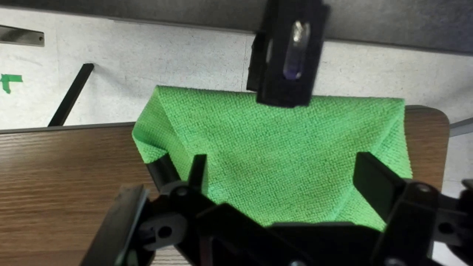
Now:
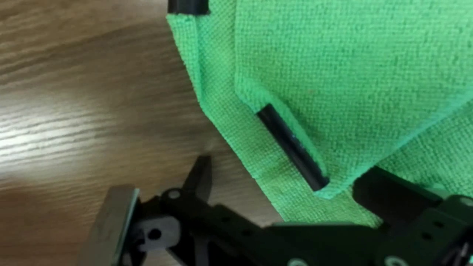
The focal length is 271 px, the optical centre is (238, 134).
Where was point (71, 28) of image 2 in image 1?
[50, 242]
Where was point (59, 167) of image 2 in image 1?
out of view
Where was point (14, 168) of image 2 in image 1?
out of view
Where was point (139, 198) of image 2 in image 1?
on the gripper
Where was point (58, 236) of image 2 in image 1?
out of view
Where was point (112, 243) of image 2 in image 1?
on the gripper
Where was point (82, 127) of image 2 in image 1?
out of view
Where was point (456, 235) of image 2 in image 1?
on the gripper
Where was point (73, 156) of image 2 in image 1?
out of view
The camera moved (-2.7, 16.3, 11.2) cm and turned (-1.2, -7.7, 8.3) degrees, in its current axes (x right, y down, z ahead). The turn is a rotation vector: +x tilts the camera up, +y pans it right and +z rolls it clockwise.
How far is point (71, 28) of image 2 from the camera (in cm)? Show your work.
Match in image 1: (50, 242)
Lens distortion: small
Without the rotation = (50, 242) rotated by (1.2, 7.7, -8.3) degrees = (116, 249)
Shift in y = 249 − 28 = 221 px
Pixels from centre = 249 − 134 = 115 px
Depth = (focal length × move down − pixels from centre × move ahead) ÷ shift = (271 × 16.3 − 115 × 11.2) ÷ 221 = (4417.3 − 1288) ÷ 221 = 3129.3 ÷ 221 = 14.2 cm
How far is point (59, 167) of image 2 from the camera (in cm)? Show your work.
Match in image 1: out of view, so can't triangulate
Estimated depth ≈ 16.8 cm
